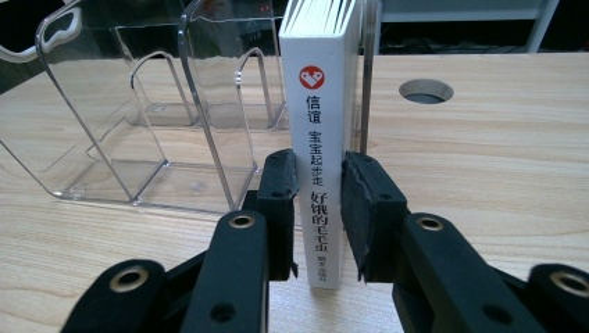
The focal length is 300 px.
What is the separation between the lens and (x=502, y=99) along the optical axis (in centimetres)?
27.1

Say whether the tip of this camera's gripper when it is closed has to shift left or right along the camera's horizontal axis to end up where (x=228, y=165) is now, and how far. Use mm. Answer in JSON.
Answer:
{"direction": "left", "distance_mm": 48}

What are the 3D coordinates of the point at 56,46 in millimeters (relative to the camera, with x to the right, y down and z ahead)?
(-123, -62, 156)

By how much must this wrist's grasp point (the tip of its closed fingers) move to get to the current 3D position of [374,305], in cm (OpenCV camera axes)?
(3.2, 6.4, 4.0)

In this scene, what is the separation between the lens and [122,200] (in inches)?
8.99

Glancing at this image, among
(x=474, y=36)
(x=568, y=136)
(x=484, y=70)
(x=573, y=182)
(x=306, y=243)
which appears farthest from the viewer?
(x=474, y=36)

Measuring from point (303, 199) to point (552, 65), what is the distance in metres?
0.342

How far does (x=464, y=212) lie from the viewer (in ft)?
0.612

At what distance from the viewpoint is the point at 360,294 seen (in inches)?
6.19

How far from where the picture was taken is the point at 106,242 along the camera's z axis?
0.203 metres

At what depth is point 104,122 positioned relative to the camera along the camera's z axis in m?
0.188

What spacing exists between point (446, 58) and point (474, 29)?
5.644 ft

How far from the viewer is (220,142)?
0.551 ft

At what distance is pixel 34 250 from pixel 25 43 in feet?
0.476

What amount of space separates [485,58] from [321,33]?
339mm

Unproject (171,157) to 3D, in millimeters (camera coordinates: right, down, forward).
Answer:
(-108, -8, 265)

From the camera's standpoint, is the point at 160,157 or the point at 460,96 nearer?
the point at 160,157

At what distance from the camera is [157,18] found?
231 millimetres

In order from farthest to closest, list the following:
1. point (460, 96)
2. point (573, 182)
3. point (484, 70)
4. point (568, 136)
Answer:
point (484, 70) > point (460, 96) > point (568, 136) > point (573, 182)

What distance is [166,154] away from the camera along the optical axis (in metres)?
0.268

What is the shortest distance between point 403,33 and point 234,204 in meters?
1.974

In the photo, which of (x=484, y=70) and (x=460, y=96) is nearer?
(x=460, y=96)

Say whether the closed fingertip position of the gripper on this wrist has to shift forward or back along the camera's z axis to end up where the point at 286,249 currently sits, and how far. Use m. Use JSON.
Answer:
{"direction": "back", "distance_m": 0.034}

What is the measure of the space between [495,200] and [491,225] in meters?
0.022

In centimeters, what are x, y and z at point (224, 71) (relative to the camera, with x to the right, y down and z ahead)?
(-3.9, -5.3, 16.9)

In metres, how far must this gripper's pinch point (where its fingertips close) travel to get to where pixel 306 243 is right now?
0.030
